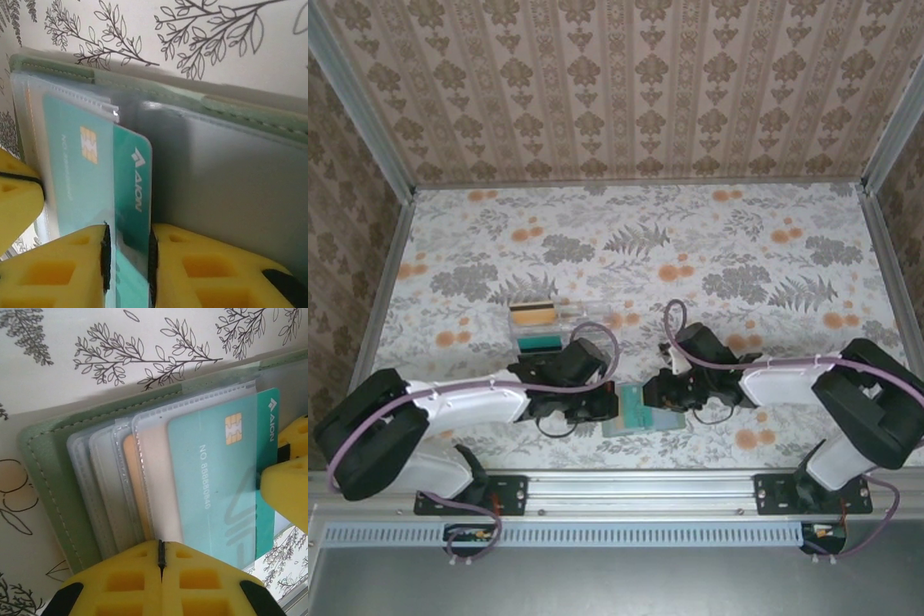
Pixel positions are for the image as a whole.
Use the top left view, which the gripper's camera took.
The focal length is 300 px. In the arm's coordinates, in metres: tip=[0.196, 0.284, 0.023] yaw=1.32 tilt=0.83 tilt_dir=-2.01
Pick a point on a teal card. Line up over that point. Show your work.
Teal card: pixel (68, 169)
Where the gripper would land: (129, 237)
Gap right in the picture: about -0.029 m
Gap up in the picture: about 0.013 m
Picture right, in the arm's axes = (cos(yaw), sin(yaw)) = (cos(1.32), sin(1.32)) = (0.248, 0.969)
Picture up, in the arm's axes = (-sin(yaw), cos(yaw)) = (-0.969, 0.248)
Move = gap right * picture right + gap up * picture up = -0.029 * (0.248, 0.969) + 0.013 * (-0.969, 0.248) = (-0.020, -0.025) m
Goal = tip + move = (0.196, 0.284) + (-0.020, -0.025) = (0.176, 0.259) m
Distance to move = sqrt((-0.020)^2 + (-0.025)^2) = 0.032 m
Lined up already (within 0.02 m)? 0.032 >= 0.02, so no
